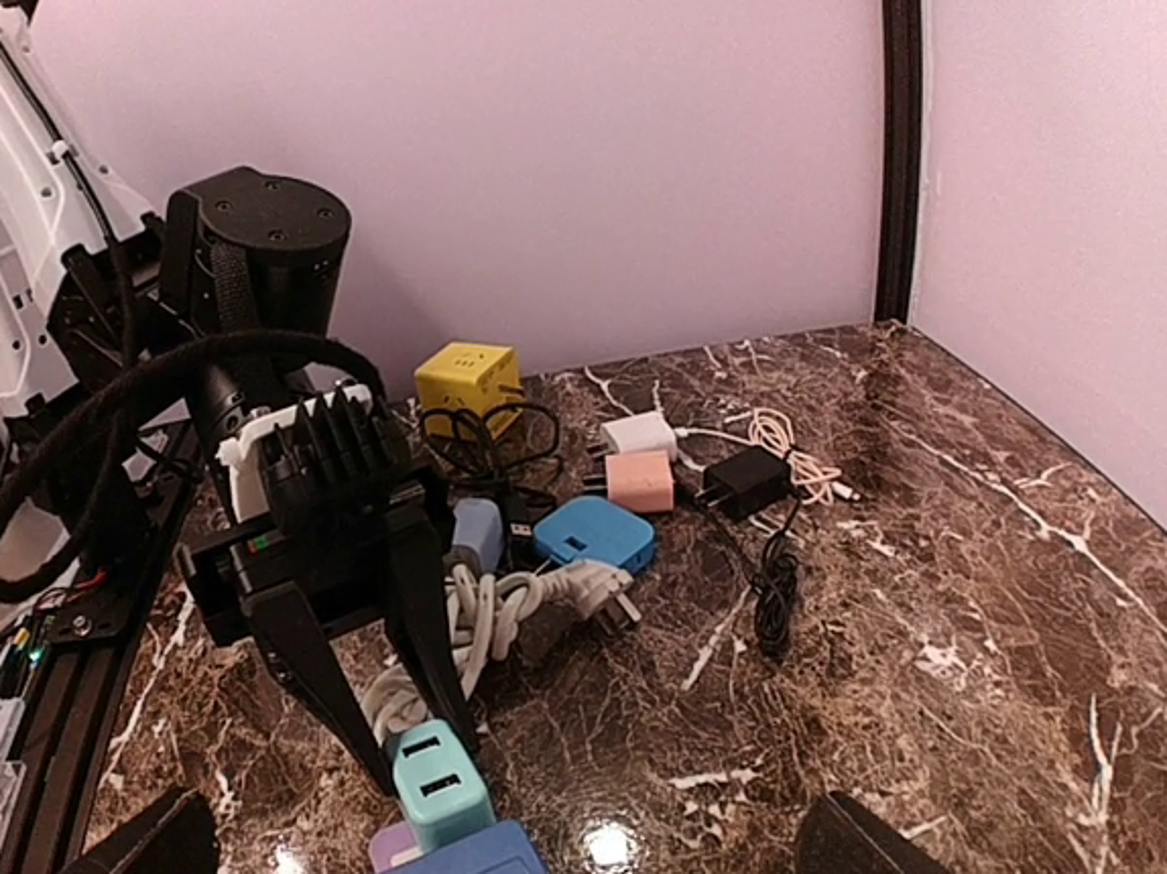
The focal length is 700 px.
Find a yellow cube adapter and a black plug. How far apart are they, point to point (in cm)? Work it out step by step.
Yellow cube adapter: at (470, 375), depth ~ 51.7 cm
Black plug: at (751, 480), depth ~ 42.1 cm
Offset across the image ~ 19.7 cm
Depth offset = 51.7 - 42.1 = 9.6 cm
Distance = sqrt(offset across the image**2 + depth offset**2) = sqrt(19.7**2 + 9.6**2) = 21.9 cm
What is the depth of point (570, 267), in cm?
62.6
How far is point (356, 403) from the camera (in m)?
0.170
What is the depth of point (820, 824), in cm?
8.9
